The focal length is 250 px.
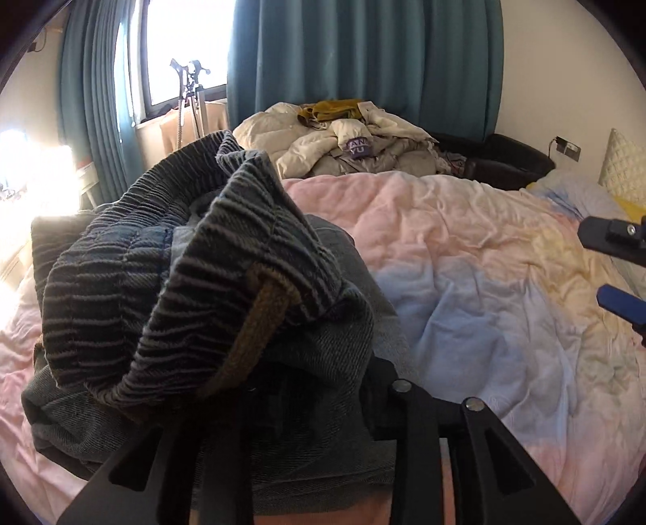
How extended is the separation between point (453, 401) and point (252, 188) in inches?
8.22

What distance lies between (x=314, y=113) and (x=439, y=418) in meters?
1.05

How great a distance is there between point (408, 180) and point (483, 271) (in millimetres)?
251

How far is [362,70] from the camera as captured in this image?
3.210ft

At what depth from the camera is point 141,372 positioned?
0.161ft

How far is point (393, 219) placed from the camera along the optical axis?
1.176ft

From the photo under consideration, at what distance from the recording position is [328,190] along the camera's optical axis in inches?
16.44

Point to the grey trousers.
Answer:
(170, 283)

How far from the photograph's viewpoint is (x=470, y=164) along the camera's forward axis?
779 mm

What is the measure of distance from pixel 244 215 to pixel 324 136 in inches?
38.22

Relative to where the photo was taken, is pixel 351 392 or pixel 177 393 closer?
pixel 177 393

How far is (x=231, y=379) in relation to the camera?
0.223ft

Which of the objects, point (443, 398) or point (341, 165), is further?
point (341, 165)

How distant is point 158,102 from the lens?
1.03 metres

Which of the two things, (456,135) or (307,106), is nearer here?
(307,106)

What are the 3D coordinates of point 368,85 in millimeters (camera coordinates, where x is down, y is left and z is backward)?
(-1054, -259, -1056)

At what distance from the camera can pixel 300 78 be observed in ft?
3.27

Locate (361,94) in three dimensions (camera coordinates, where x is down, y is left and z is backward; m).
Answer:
(-0.994, -0.216, -1.075)
